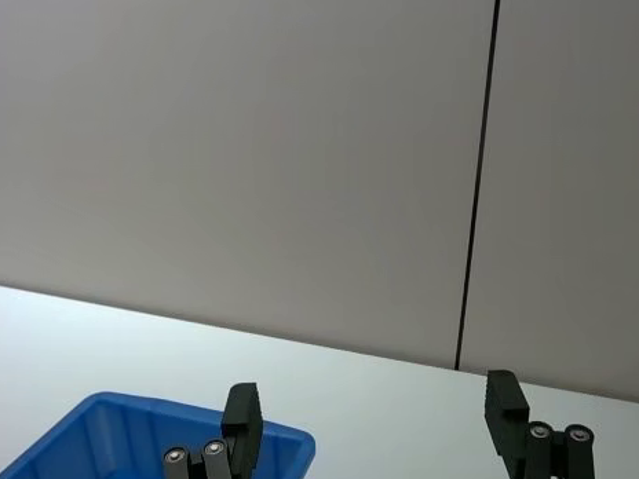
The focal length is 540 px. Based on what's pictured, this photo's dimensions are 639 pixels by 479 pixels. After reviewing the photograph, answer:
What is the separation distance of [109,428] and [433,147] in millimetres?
365

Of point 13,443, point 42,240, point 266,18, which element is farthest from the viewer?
point 42,240

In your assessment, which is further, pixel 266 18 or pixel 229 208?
pixel 229 208

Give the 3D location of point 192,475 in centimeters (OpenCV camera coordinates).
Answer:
(-3.4, 6.3, 14.4)

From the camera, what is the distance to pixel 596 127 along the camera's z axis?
0.46 meters

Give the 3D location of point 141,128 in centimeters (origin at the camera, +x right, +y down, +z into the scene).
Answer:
(-19.4, -12.1, 61.3)

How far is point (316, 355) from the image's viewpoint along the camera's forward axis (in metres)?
0.56

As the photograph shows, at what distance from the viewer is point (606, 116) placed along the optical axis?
1.508 ft

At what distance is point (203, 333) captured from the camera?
60.5cm

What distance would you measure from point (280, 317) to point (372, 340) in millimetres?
110

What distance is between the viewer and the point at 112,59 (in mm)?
584

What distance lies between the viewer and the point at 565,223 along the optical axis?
49.3cm

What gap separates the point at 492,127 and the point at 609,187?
0.392 feet

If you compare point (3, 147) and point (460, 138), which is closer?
point (460, 138)

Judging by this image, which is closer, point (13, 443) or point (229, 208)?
point (13, 443)

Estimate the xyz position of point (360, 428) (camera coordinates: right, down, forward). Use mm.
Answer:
(36, 166, 467)

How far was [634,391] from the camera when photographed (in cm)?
51.4

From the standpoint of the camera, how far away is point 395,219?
547 millimetres

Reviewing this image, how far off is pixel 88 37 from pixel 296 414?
1.417ft

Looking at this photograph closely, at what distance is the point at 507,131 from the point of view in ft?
1.61

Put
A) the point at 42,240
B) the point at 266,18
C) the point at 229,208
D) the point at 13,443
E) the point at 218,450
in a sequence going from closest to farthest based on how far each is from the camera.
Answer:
the point at 218,450
the point at 13,443
the point at 266,18
the point at 229,208
the point at 42,240

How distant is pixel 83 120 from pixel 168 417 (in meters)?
0.38

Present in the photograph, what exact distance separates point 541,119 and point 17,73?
55.1 cm
